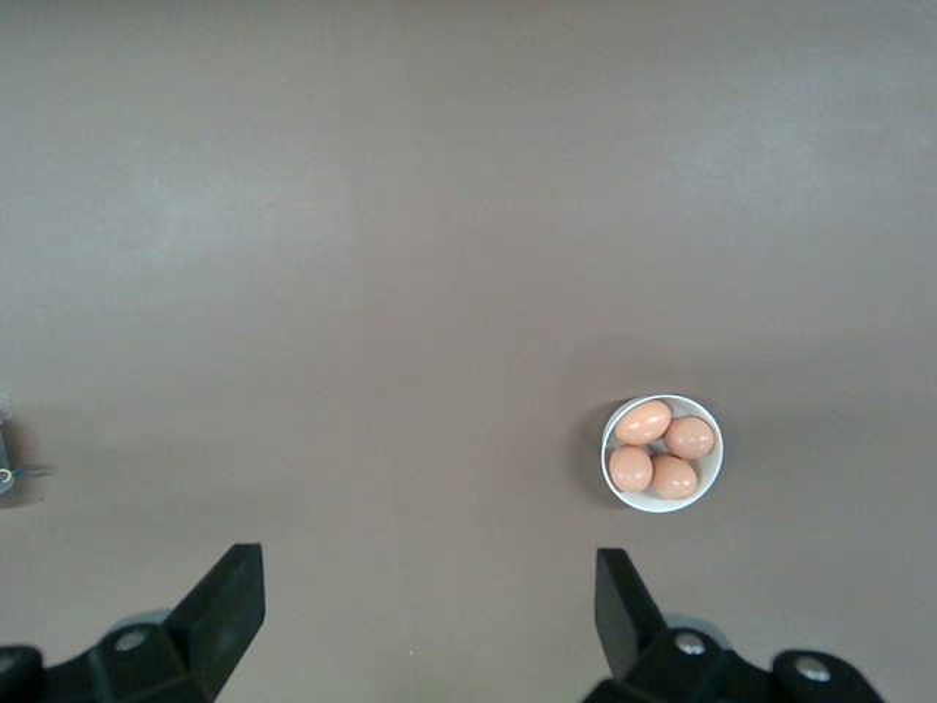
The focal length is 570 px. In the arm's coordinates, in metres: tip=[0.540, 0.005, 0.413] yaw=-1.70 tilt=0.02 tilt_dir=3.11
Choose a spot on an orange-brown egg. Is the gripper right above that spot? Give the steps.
Orange-brown egg: pixel (646, 421)
Spot straight below the gripper: (456, 359)
Gap right in the image ≈ 0.183 m
Gap up in the image ≈ -0.058 m
Image right, in the arm's axes = (cos(yaw), sin(yaw)) = (cos(-1.70), sin(-1.70)) = (-0.129, -0.992)
Image up, in the arm's axes = (-sin(yaw), cos(yaw)) = (0.992, -0.129)
Move = gap right * image right + gap up * image up = 0.183 * (-0.129, -0.992) + (-0.058) * (0.992, -0.129) = (-0.081, -0.174) m
New position = tip + move = (0.540, 0.005) + (-0.081, -0.174) = (0.459, -0.169) m
Length of the move = sqrt((-0.081)^2 + (-0.174)^2) = 0.192 m
Lined up (within 0.02 m)? 0.192 >= 0.02, so no
